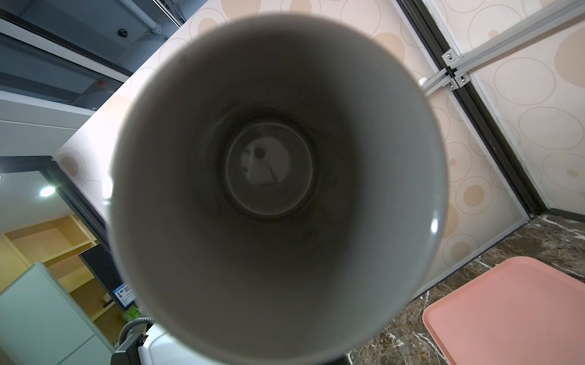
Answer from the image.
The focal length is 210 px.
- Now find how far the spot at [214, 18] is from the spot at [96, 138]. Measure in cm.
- about 46.4 cm
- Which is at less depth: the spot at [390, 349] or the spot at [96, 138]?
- the spot at [390, 349]
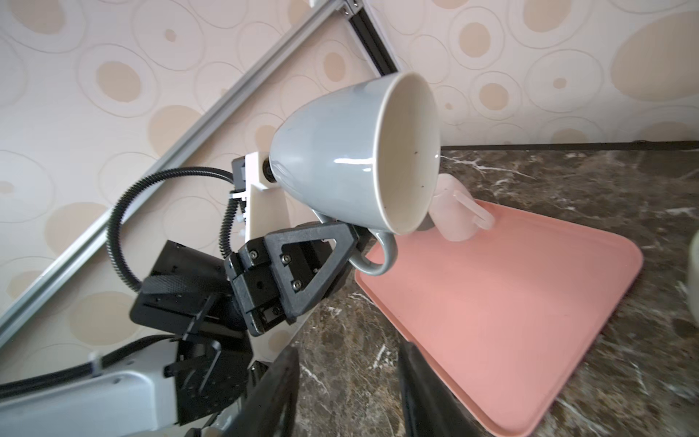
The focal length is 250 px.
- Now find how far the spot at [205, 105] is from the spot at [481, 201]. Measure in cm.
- about 55.6 cm
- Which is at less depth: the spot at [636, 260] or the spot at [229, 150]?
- the spot at [636, 260]
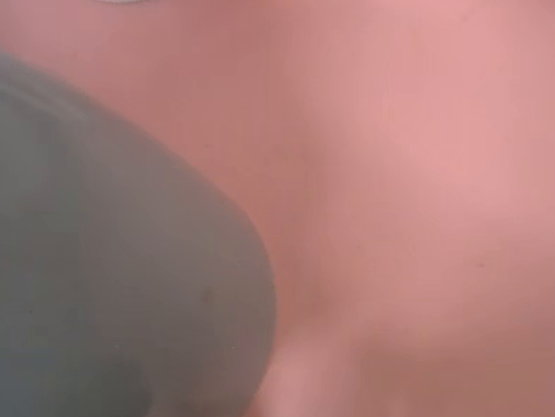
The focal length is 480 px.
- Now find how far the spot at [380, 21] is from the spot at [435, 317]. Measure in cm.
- about 8.6 cm
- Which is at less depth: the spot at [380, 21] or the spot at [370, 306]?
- the spot at [370, 306]
